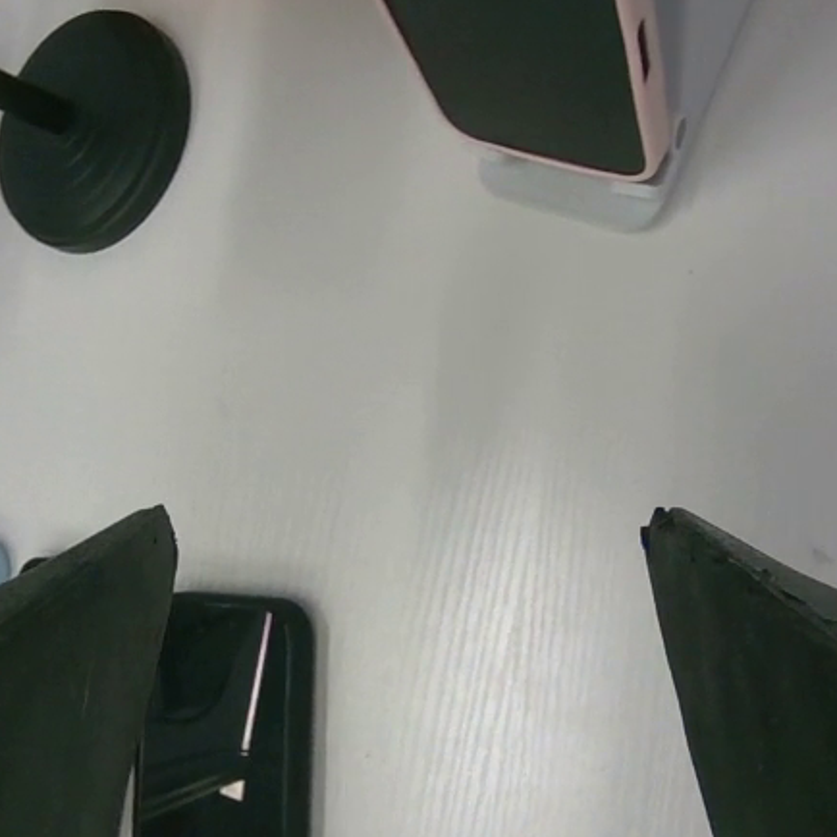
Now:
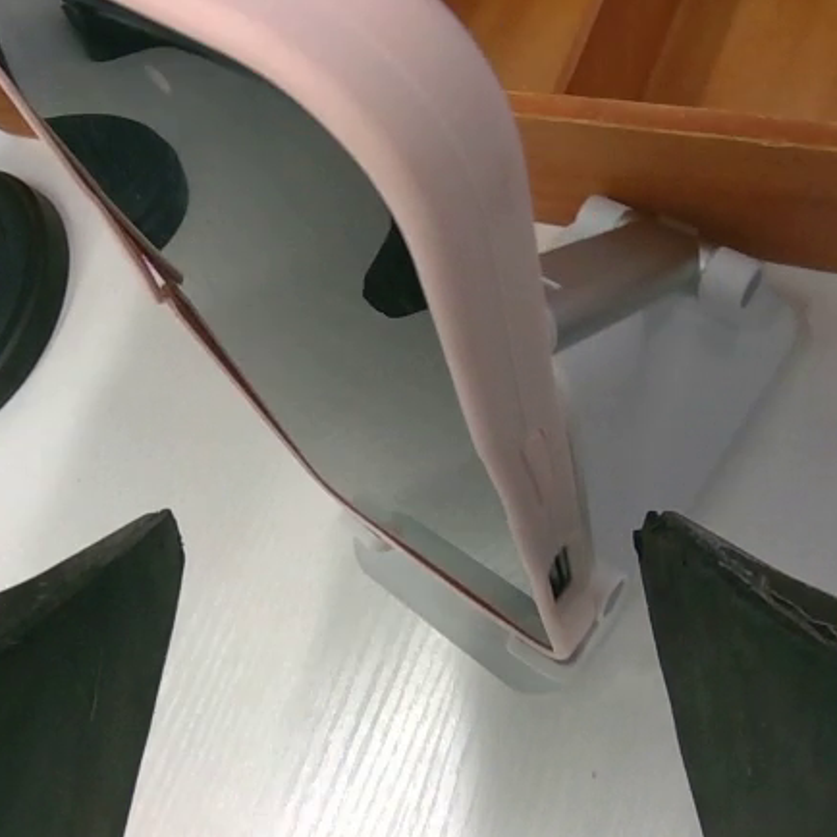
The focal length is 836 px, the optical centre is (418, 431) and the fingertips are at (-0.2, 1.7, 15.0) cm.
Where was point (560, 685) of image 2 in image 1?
[655, 212]
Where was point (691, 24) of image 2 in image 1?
out of view
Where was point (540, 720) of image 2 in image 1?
[643, 247]
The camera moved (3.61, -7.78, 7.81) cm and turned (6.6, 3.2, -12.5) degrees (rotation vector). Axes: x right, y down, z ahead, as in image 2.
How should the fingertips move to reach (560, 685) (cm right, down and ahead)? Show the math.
Same point in image 1: (655, 212)
Lens distortion: small
Corrected for the turn = (655, 212) rotated by (-6.6, -3.2, 12.5) degrees = (631, 363)
Parallax in y = 363 - 685 = -322 px
Pixels from centre = 363 - 431 = -68 px
Depth = (focal length * move down - pixels from centre * move ahead) / parallax = (836 * (-7.78) - (-68) * 7.81) / (-322) = (-6504.08 - (-531.08)) / (-322) = -5973 / (-322) = 18.5 cm
Right of the camera = (x - centre x) * depth / focal length = (560 - 418) * 18.5 / 836 = 3.1 cm
Down from the camera = (y - centre y) * depth / focal length = (685 - 431) * 18.5 / 836 = 5.6 cm
From the fingertips = (right, down, depth) - fingertips = (3.1, 5.6, 18.5) - (-0.2, 1.7, 15.0) = (3.3, 3.9, 3.5) cm
Between the fingers? no
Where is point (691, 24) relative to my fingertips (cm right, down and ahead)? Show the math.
Same point in image 1: out of view, so can't triangulate
Depth by eye: about 22.7 cm
Right of the camera = (x - centre x) * depth / focal length = (691 - 418) * 22.7 / 836 = 7.4 cm
Down from the camera = (y - centre y) * depth / focal length = (24 - 431) * 22.7 / 836 = -11.1 cm
From the fingertips = (right, down, depth) - fingertips = (7.4, -11.1, 22.7) - (-0.2, 1.7, 15.0) = (7.6, -12.8, 7.7) cm
Between the fingers? no
